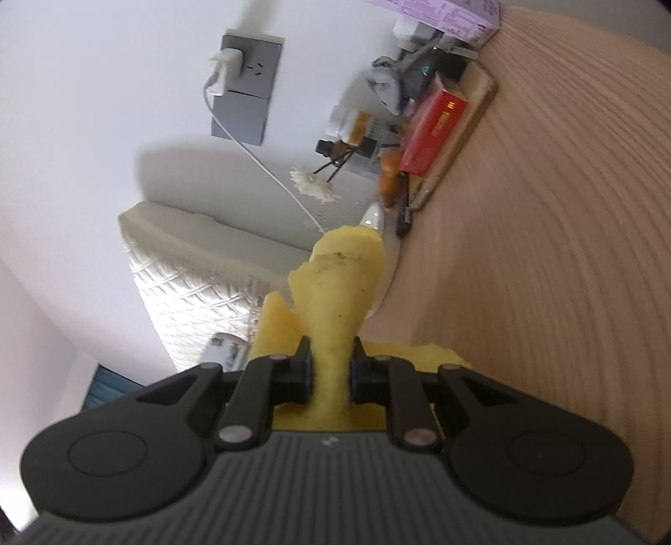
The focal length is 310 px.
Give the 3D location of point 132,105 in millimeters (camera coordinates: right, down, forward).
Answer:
(-344, -291, 414)

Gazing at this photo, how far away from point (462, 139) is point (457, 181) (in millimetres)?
35

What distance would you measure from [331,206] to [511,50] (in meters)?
0.308

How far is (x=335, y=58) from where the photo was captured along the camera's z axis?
337mm

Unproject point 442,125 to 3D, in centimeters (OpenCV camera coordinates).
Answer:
(9.0, -11.5, 21.7)

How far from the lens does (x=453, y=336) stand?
0.521ft

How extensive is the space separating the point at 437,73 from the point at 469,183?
115 millimetres

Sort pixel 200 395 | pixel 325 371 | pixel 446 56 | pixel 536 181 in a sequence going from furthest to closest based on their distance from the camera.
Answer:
pixel 446 56
pixel 536 181
pixel 325 371
pixel 200 395

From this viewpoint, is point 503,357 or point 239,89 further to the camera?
point 239,89

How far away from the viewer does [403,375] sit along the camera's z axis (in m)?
0.081

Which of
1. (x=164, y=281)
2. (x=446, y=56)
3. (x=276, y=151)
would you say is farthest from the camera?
(x=164, y=281)

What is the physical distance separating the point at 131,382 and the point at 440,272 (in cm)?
322.6

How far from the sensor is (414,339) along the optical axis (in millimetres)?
209

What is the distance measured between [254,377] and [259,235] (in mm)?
554

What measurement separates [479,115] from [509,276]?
5.18 inches

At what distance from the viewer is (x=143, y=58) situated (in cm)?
34.3

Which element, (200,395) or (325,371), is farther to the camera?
(325,371)

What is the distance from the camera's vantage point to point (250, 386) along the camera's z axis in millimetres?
73

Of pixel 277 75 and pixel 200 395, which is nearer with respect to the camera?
pixel 200 395

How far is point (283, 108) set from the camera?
1.331 ft

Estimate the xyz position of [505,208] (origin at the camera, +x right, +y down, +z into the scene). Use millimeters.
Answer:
(92, -32, 142)

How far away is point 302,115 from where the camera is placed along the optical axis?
16.16 inches

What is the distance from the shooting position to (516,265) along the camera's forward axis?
123 mm
